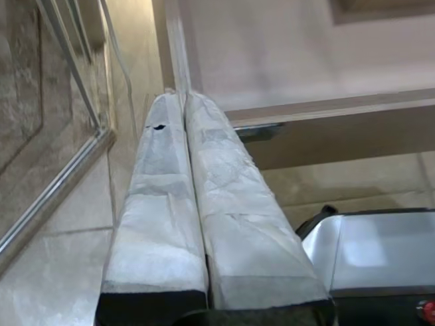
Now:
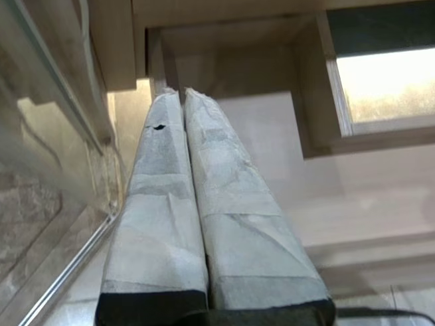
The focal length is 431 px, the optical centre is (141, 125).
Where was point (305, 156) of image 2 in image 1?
[335, 22]
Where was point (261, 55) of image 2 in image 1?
out of view
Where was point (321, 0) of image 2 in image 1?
out of view
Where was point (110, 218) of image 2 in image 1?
[99, 132]
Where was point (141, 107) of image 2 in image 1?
[136, 18]
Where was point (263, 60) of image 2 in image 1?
out of view
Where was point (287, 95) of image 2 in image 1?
out of view
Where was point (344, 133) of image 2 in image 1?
out of view
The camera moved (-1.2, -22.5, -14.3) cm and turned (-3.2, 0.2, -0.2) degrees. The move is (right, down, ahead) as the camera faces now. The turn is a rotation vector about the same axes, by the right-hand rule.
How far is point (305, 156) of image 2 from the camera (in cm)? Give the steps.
Match in image 1: (335, 22)
Lens distortion: small
Without the rotation = (335, 22) rotated by (3.2, -0.2, 0.2) degrees = (337, -3)
Parallax in y = -3 - 156 = -159 px
Pixels from centre = -3 - 125 = -128 px
Depth = (focal length * move down - pixels from centre * move ahead) / parallax = (431 * (-22.5) - (-128) * (-14.3)) / (-159) = (-9697.5 - 1830.4) / (-159) = -11527.9 / (-159) = 72.5 cm
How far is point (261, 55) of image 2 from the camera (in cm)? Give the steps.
Match in image 1: out of view, so can't triangulate
Depth: about 75.8 cm
